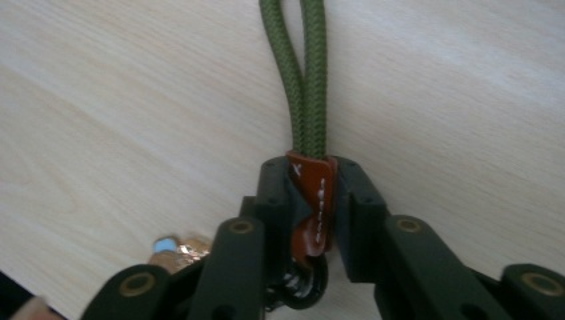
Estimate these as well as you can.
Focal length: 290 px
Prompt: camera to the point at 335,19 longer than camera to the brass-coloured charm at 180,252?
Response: No.

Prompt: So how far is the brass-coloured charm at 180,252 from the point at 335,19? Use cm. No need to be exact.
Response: It's about 12cm.

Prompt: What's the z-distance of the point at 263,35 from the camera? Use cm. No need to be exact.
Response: 11cm.

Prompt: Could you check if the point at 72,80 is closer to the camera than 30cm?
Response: Yes.

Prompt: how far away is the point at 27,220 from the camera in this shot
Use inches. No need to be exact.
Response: The camera is 6in from the point at 27,220.

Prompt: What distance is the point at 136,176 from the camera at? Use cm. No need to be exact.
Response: About 13cm.

